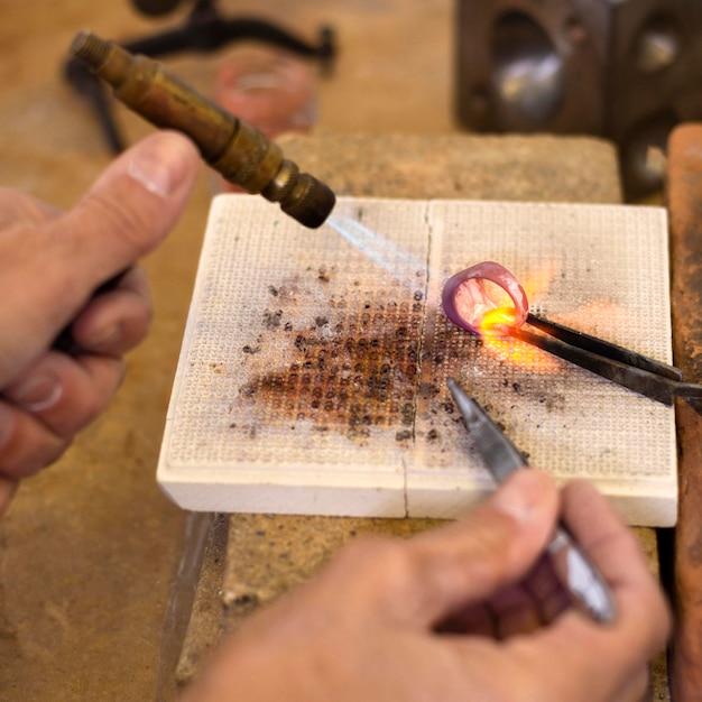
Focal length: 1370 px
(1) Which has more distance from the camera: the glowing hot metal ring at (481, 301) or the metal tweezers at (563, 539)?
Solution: The glowing hot metal ring
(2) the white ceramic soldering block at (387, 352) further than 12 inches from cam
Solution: Yes
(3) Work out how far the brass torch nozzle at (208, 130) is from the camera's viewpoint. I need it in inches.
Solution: About 13.1 inches
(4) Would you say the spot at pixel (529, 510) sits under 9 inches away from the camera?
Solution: No
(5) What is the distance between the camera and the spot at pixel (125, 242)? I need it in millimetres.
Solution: About 330 millimetres
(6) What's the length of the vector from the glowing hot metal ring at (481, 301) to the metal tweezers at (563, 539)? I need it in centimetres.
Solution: About 8.1 centimetres
